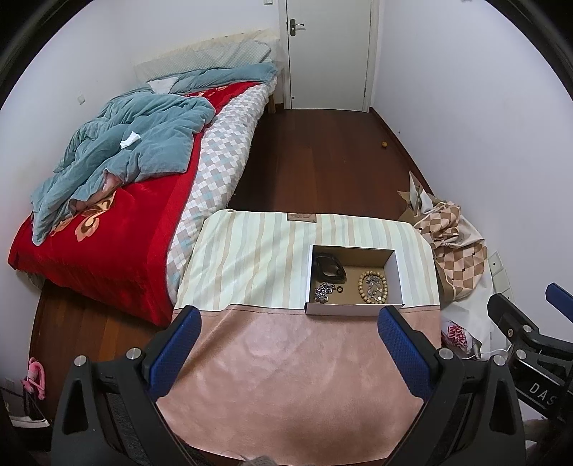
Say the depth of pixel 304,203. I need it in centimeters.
122.1 cm
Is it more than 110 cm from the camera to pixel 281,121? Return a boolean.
true
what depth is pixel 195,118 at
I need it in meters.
0.732 m
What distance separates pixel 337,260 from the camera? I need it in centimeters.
44.1 cm
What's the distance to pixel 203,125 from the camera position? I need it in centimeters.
78.2 cm
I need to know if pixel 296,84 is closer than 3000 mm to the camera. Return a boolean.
true
